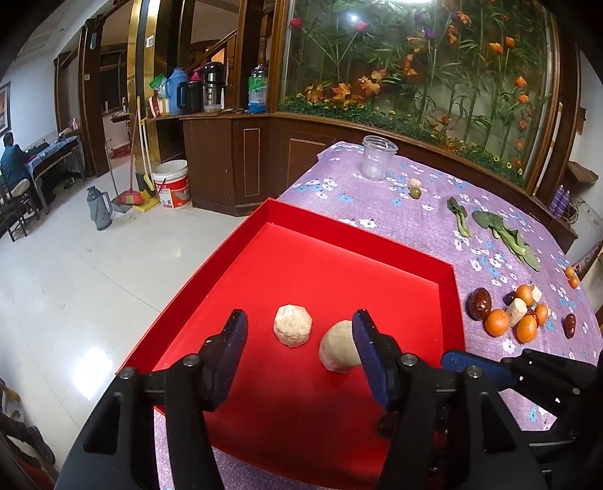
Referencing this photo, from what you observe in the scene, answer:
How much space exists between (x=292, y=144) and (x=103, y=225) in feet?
5.334

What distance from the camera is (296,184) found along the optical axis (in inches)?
16.61

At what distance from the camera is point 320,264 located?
0.244 m

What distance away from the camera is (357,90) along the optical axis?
1.053 m

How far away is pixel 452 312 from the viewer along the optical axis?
19.2 centimetres

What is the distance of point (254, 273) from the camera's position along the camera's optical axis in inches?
8.66

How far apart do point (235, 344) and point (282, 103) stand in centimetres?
151.2

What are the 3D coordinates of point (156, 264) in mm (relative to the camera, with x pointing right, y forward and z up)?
(-873, 1211, -64)

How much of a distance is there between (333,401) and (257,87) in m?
1.497

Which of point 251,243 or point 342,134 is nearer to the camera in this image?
point 251,243

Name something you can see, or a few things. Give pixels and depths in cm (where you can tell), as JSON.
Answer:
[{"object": "clear plastic cup", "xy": [378, 158]}, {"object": "small green fruit", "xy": [415, 192], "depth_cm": 42.2}, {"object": "red tray", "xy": [339, 271], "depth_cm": 24.0}]

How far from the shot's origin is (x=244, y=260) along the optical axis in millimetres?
229

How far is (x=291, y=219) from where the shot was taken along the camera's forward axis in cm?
27.0

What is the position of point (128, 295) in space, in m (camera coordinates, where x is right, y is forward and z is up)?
(-0.961, 1.016, -0.234)

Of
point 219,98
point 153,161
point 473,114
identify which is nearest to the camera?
point 473,114

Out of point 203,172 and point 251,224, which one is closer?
point 251,224

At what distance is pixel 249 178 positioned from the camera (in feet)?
4.895

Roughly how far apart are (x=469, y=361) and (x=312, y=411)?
11.2 cm
